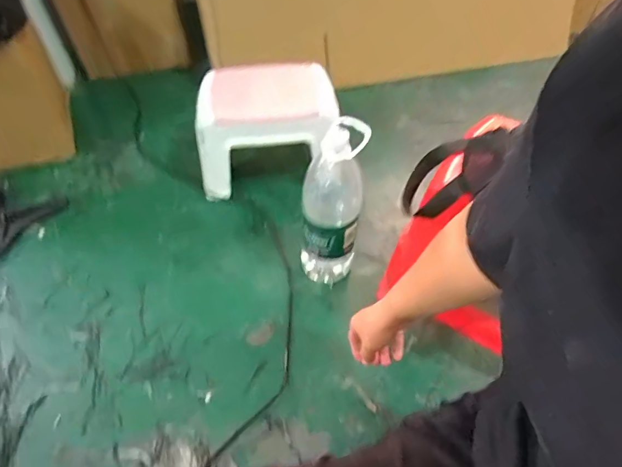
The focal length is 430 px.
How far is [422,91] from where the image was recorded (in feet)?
4.23

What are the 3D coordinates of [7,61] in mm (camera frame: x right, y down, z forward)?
(-741, -419, 1040)

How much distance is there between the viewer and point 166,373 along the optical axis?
72.7 cm

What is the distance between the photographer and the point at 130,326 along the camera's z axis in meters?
0.78

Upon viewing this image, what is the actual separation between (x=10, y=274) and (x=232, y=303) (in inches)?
17.16

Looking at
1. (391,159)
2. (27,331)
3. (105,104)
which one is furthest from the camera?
(105,104)

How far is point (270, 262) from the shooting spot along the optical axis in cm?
92.8

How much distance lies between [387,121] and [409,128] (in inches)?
2.54

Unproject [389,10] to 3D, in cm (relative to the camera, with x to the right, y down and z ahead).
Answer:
(23.8, -67.5, 129.4)

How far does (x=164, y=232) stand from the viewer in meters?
0.90

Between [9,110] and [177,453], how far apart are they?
1.10m

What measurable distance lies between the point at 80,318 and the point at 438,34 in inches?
54.07

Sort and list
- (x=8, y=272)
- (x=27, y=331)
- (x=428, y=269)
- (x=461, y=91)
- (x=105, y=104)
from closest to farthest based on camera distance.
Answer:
(x=428, y=269) → (x=27, y=331) → (x=8, y=272) → (x=461, y=91) → (x=105, y=104)

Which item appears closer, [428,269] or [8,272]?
[428,269]

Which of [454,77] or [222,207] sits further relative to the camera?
[454,77]

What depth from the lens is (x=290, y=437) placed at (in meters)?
0.67

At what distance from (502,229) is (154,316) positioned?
0.69 meters

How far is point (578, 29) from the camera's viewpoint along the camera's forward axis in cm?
135.4

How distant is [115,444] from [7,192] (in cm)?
61.8

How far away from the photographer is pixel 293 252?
0.94 m

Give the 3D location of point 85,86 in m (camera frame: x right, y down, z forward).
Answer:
(-0.682, -0.444, 1.290)

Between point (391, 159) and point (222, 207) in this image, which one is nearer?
point (222, 207)

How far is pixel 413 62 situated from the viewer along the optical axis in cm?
148.9
